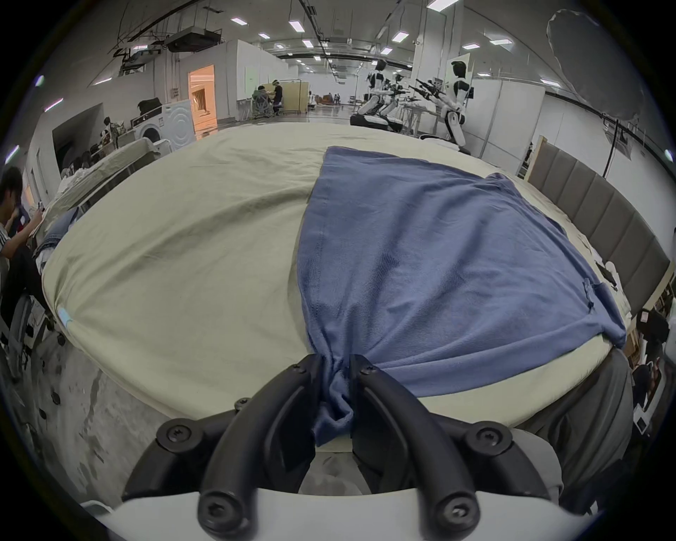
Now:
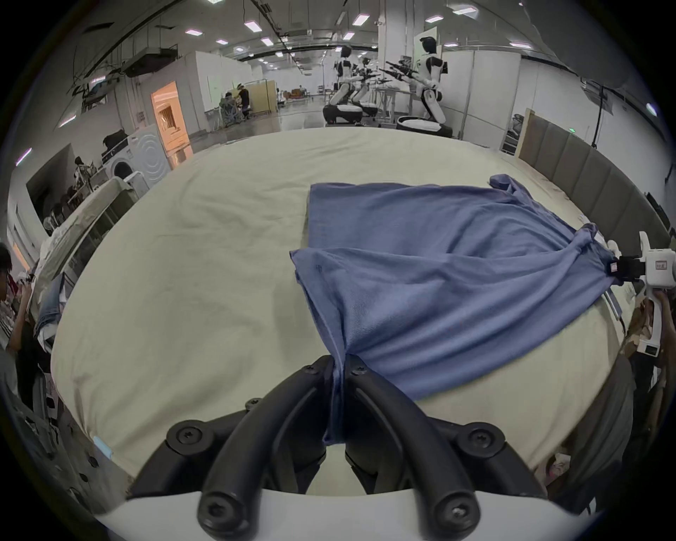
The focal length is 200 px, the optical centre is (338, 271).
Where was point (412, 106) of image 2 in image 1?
[437, 128]
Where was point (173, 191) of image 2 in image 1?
[205, 147]
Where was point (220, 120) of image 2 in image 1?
[251, 111]
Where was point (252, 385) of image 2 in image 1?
[246, 239]
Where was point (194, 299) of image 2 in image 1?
[215, 195]
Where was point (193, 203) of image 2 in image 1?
[224, 152]
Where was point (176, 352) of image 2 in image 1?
[185, 222]
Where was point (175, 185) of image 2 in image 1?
[208, 144]
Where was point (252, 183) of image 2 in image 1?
[280, 145]
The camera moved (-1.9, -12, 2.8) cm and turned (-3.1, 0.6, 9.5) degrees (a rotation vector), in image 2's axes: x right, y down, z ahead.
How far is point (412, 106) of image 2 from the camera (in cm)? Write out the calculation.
Same point in image 1: (437, 128)
Lens distortion: too large to triangulate
Estimated depth ≈ 333.2 cm
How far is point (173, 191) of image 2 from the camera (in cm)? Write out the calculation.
Same point in image 1: (205, 147)
Lens distortion: too large to triangulate
Estimated depth ≈ 42.7 cm
